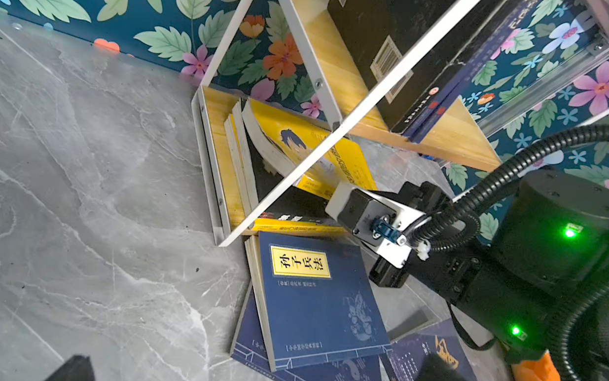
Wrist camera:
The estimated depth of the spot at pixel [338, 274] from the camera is 431 mm.
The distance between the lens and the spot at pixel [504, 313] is 277 mm.
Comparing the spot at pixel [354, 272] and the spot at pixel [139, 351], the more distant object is the spot at pixel [354, 272].
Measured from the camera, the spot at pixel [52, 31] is 361 mm away.
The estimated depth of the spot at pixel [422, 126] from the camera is 273 mm.
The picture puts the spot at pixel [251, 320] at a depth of 329 mm.
